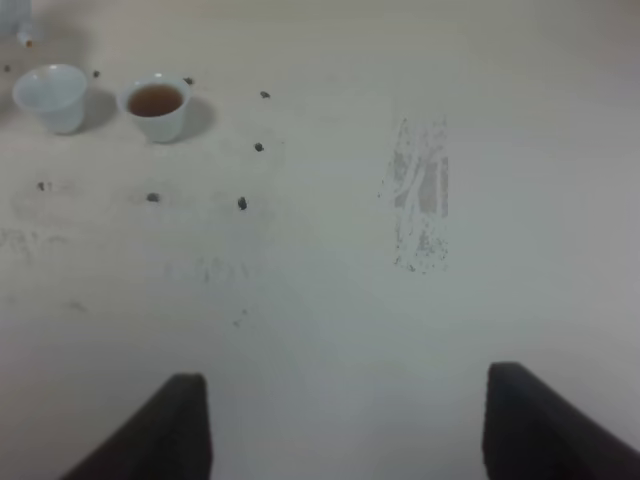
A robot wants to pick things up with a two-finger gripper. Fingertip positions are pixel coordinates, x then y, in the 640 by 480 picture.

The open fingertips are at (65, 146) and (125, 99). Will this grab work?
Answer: No

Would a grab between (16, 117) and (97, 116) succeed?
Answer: Yes

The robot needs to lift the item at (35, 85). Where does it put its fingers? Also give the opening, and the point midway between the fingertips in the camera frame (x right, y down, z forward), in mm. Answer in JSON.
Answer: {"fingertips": [[16, 125], [104, 97]], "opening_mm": 90, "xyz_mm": [-271, -118, 530]}

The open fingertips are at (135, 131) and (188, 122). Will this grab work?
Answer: No

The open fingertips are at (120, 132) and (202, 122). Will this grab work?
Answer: Yes

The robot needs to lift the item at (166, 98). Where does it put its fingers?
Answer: [[116, 128], [204, 109]]

